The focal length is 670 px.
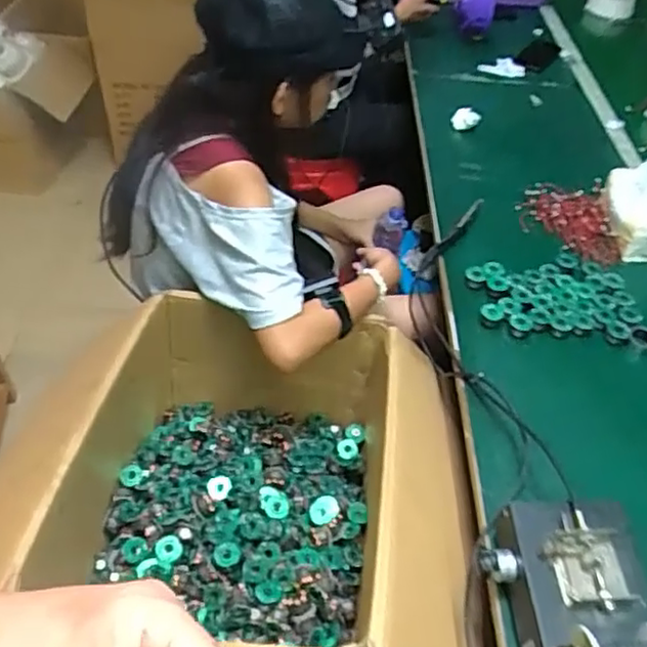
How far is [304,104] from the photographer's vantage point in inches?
38.51

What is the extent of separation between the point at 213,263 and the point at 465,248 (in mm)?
415

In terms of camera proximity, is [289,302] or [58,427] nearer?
[58,427]

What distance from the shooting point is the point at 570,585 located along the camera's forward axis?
25.31 inches

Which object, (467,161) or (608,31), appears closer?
(467,161)

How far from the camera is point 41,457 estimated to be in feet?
2.74

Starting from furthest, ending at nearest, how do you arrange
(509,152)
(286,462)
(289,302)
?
(509,152), (286,462), (289,302)

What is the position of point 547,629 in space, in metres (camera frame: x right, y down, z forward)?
(0.209, 0.285, 0.625)

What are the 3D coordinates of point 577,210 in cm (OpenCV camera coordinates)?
(46.0, -20.4, 118.0)

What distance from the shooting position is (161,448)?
1.07 metres

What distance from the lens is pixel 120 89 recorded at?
224.9cm

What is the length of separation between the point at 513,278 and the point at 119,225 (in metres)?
0.66

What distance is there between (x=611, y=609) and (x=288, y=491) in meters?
0.49

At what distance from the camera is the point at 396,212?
133.7cm

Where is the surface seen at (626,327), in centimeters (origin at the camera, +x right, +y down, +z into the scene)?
(44.9, 0.5, 97.2)

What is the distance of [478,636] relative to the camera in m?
0.72

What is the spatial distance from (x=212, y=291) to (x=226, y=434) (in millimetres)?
268

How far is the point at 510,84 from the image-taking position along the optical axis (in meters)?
1.59

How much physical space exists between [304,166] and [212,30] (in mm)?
972

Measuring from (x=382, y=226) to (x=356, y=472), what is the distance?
53.1cm

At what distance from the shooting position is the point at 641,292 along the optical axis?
1.04 metres

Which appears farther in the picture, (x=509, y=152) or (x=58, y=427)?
(x=509, y=152)

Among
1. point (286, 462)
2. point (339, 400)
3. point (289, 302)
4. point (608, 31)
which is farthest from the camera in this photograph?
point (608, 31)
